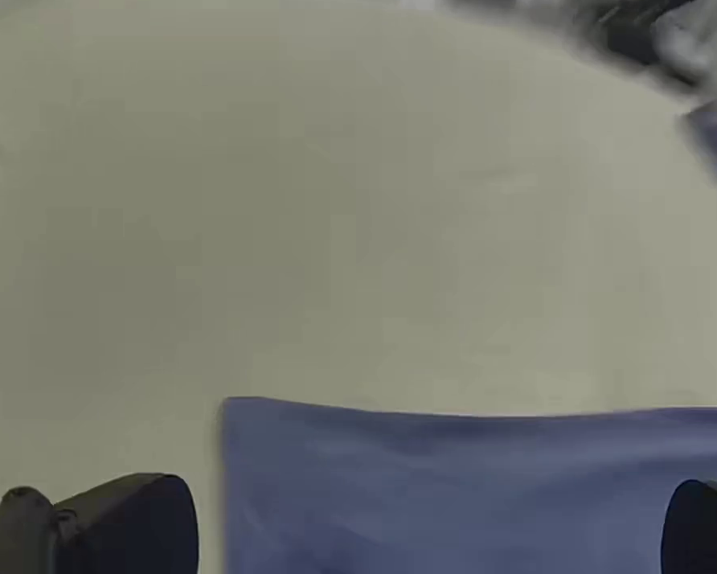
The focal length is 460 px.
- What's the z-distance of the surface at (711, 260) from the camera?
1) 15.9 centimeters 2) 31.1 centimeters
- 2)
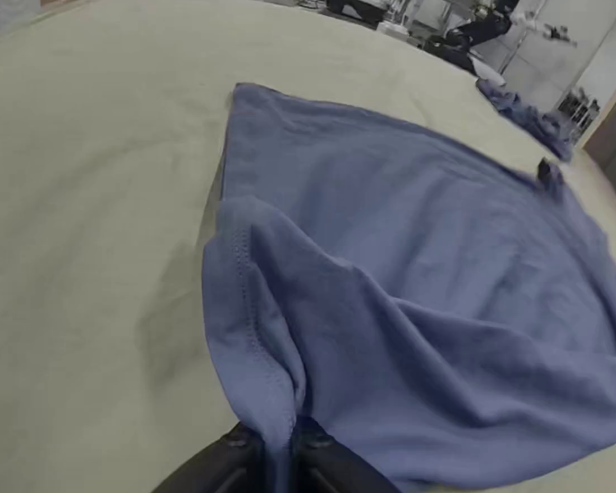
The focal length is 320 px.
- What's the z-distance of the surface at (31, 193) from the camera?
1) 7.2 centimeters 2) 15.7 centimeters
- 2)
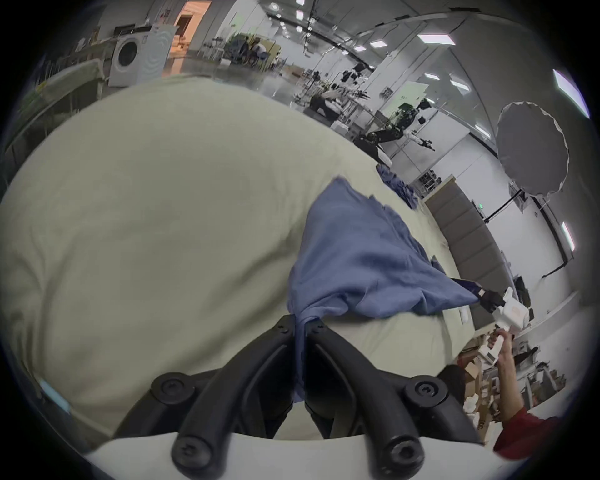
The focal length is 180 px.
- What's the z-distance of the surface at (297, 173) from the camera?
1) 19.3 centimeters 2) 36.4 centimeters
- 2)
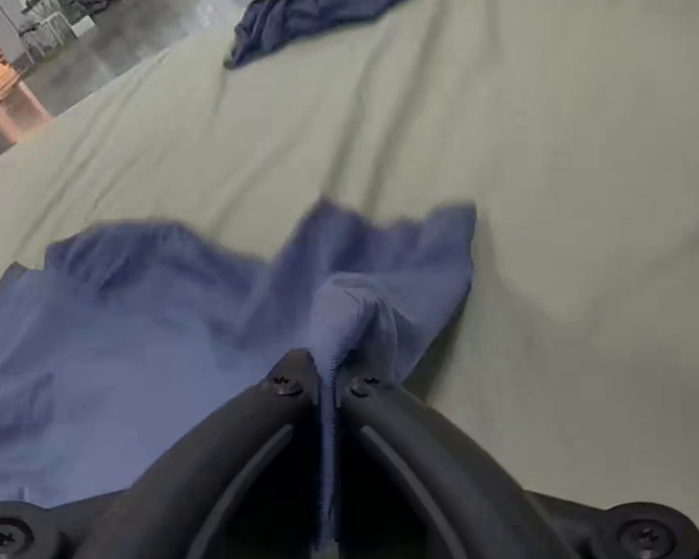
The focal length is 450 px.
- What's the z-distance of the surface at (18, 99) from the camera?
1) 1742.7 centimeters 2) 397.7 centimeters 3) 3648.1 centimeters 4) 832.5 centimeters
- 2)
